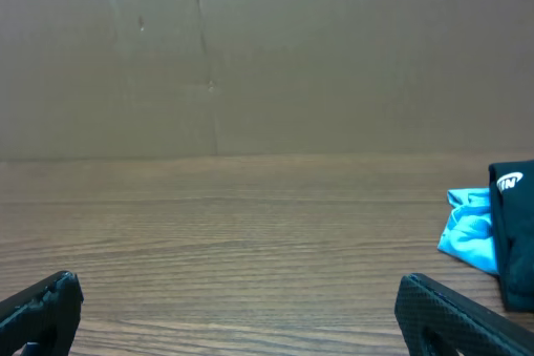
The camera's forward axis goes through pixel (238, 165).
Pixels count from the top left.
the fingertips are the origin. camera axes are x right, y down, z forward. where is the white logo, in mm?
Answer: 281, -21, 252
